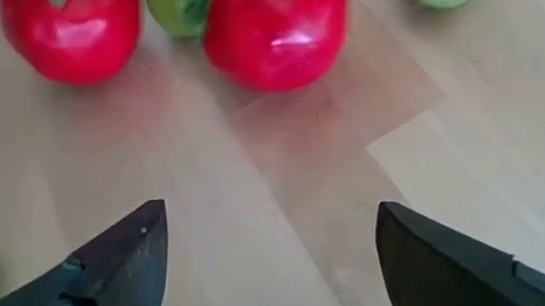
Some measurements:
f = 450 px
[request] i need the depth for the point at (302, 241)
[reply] 0.192 meters
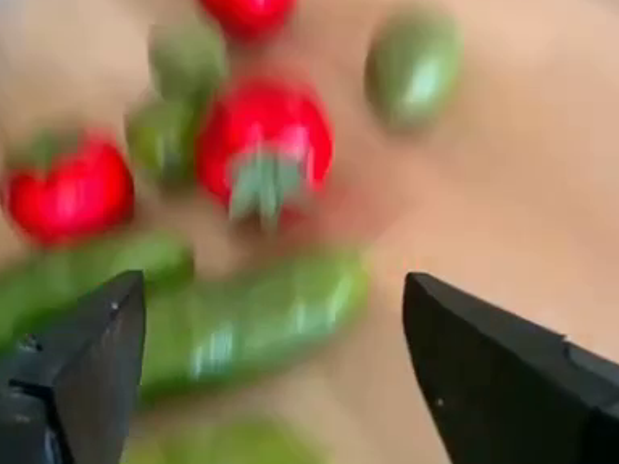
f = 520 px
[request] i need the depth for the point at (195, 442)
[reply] 0.223 meters
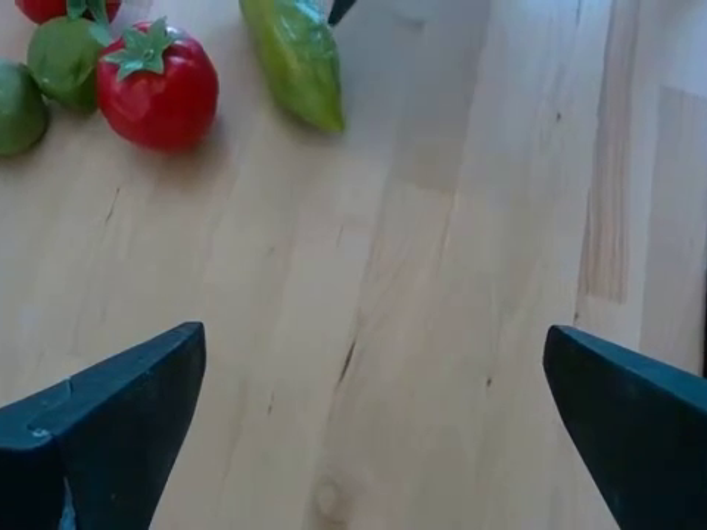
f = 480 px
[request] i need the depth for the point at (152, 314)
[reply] 0.272 meters
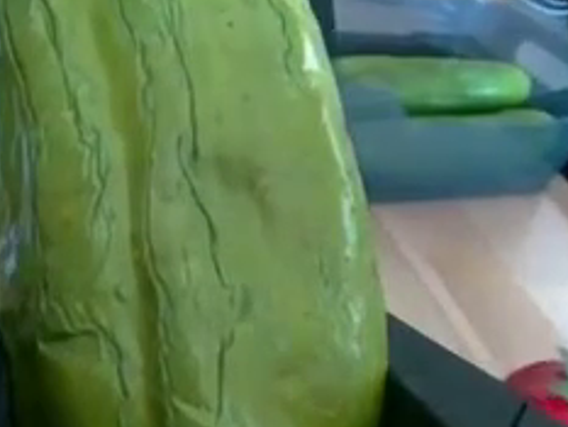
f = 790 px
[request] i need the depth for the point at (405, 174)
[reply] 0.507 meters
